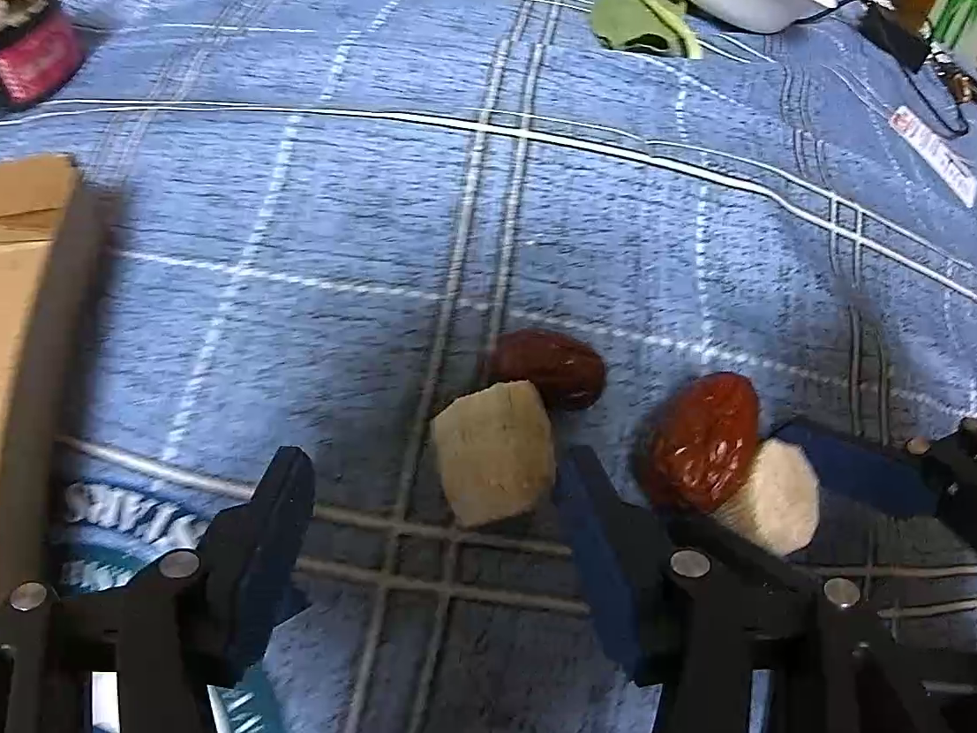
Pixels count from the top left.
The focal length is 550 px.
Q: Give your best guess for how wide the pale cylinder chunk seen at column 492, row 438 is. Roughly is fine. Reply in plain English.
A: Best guess: 3 cm.
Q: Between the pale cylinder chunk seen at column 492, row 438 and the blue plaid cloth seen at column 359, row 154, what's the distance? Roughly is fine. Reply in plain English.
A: Straight line: 12 cm.
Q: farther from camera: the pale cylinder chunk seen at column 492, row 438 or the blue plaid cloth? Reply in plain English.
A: I'd go with the blue plaid cloth.
